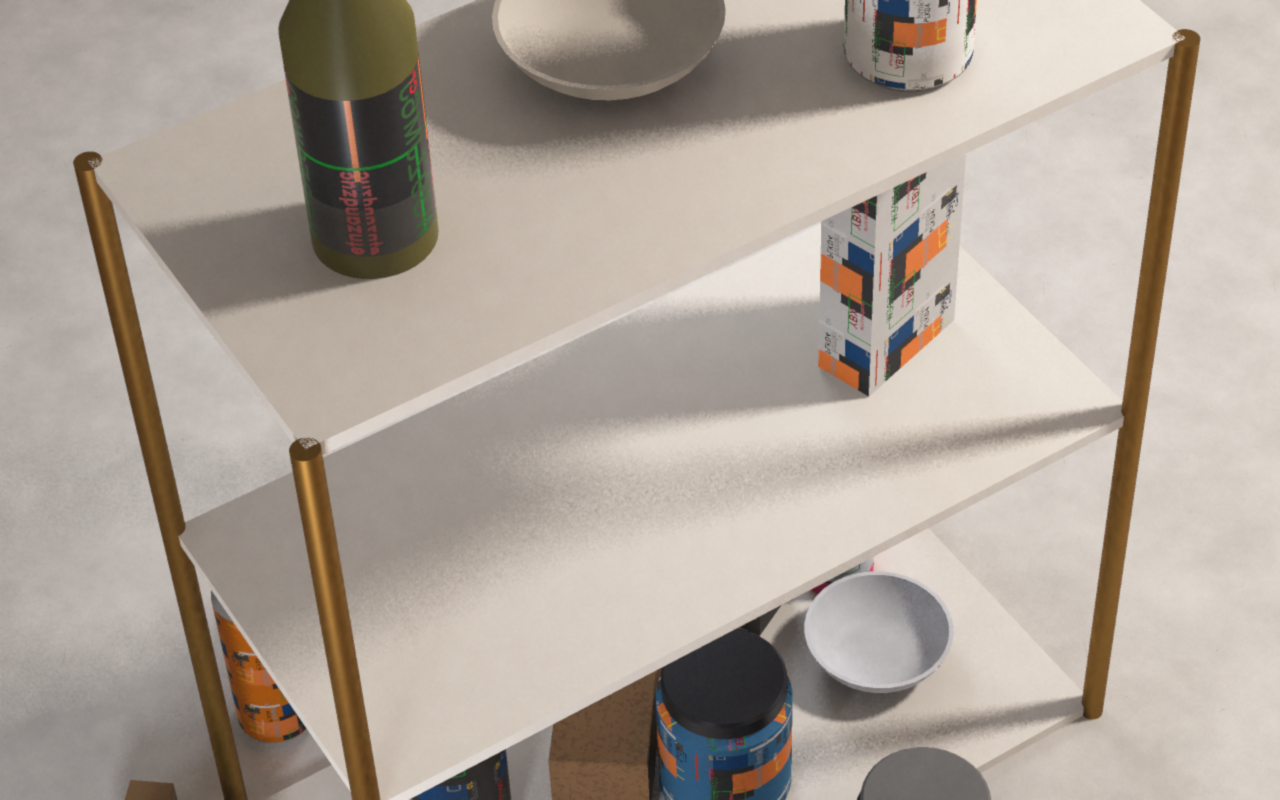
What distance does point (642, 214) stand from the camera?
4.511ft

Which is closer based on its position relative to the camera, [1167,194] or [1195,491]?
[1167,194]

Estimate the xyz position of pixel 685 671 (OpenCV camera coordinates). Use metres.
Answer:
(0.028, 0.168, 1.750)

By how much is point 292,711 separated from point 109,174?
54.4 centimetres

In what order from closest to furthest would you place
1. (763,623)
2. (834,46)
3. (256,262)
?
1. (256,262)
2. (834,46)
3. (763,623)

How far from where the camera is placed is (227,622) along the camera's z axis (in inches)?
70.09

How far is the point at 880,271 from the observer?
160.2 cm

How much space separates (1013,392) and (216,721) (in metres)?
0.526

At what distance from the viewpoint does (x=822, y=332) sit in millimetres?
1665

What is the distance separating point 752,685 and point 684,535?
17.5 centimetres

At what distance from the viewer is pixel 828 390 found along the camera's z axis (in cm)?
167.7

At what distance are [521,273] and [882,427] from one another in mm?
372

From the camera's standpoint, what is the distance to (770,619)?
1916 millimetres

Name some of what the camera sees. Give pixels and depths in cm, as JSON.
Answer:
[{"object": "jar", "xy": [725, 722], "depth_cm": 172.3}]

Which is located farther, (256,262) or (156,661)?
(156,661)

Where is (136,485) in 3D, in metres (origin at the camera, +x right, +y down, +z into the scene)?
(-0.361, 0.061, 2.032)

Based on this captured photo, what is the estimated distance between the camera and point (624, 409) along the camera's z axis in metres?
1.671

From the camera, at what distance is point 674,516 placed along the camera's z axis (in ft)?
5.292
